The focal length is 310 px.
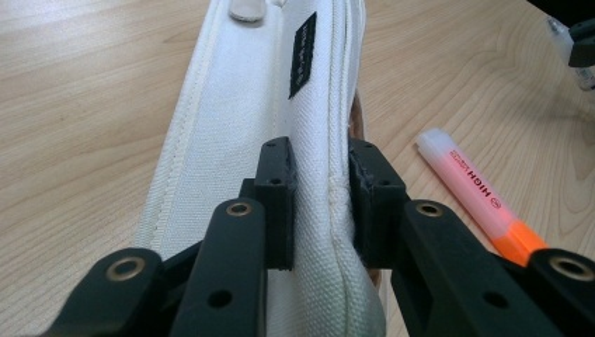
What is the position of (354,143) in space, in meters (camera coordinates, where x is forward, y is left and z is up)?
(0.104, -0.019, 0.009)

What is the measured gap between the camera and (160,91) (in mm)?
187

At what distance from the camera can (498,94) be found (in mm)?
287

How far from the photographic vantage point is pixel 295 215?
0.091m

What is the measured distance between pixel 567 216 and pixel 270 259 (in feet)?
0.822

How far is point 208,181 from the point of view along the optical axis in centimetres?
16.0

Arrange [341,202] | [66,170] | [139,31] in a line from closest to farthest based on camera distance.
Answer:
[341,202], [66,170], [139,31]

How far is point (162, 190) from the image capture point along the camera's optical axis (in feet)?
0.494

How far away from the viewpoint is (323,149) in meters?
0.098

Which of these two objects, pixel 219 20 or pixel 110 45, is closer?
pixel 110 45

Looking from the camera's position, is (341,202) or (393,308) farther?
(393,308)

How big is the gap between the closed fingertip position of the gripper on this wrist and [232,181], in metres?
0.068

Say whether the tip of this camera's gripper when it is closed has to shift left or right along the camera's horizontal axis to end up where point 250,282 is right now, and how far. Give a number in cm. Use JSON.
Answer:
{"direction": "left", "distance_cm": 1.8}

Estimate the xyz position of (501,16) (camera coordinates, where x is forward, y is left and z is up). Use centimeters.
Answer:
(38.5, -26.0, 19.5)

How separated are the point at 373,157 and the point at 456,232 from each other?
0.035m

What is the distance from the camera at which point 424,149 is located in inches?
8.36

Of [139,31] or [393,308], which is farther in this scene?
[139,31]

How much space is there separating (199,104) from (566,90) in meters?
0.380

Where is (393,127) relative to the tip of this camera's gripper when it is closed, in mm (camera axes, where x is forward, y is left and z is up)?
(115, -61, 33)

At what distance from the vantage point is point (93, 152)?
157 millimetres

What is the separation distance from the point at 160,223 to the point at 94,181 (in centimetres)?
4.3

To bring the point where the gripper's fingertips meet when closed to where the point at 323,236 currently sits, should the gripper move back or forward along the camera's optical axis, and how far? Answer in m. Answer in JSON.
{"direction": "back", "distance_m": 0.027}

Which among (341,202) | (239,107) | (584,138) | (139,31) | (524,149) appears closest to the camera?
(341,202)

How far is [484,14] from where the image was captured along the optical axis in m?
0.373

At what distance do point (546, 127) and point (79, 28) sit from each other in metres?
0.386

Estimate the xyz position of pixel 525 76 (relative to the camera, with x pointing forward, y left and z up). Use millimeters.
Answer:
(320, -241, 98)

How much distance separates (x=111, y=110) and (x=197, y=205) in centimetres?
7.9
